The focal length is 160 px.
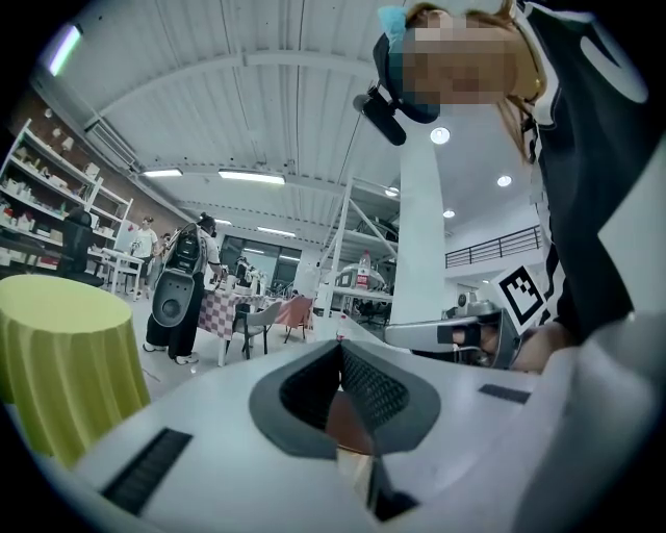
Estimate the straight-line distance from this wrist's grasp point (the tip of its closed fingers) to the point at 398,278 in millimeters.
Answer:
1040

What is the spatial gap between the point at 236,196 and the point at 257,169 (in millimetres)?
1454

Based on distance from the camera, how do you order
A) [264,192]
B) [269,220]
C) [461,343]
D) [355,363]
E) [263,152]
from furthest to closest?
[269,220]
[264,192]
[263,152]
[461,343]
[355,363]

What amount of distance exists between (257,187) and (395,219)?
2989 mm

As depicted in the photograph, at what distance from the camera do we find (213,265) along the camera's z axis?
136.9cm

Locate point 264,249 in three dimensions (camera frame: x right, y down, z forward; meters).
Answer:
(-2.327, -0.478, 4.896)

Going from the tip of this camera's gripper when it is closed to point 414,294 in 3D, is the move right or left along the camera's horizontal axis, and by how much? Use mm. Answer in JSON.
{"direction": "right", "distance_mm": 491}

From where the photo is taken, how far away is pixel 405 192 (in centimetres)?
115.2

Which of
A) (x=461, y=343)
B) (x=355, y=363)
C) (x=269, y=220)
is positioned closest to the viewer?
(x=355, y=363)

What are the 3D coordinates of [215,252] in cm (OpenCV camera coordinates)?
(-120.6, -11.5, 135.9)

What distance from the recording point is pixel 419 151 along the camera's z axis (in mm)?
1093

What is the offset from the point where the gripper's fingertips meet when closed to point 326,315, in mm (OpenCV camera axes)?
(-68, 283, 869)

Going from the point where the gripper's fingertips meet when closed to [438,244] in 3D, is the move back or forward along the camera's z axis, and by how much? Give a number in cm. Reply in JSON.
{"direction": "forward", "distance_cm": 83.3}

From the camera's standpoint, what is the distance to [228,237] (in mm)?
4627

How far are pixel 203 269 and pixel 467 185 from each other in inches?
283.23

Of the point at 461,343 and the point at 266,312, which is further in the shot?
the point at 266,312

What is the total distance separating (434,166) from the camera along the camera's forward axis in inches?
42.23

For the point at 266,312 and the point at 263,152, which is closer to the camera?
the point at 266,312

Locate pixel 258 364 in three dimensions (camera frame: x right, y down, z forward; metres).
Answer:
(-0.043, 0.057, 0.074)

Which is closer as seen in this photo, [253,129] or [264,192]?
[253,129]

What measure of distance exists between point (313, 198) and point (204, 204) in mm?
3651

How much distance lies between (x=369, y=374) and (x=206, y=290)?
183.5cm

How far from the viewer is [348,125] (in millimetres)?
1525

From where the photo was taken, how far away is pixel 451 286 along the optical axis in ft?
22.60

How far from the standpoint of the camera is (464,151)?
3083 millimetres

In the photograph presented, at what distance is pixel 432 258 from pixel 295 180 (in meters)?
2.55

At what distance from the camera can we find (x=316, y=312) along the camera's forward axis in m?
2.15
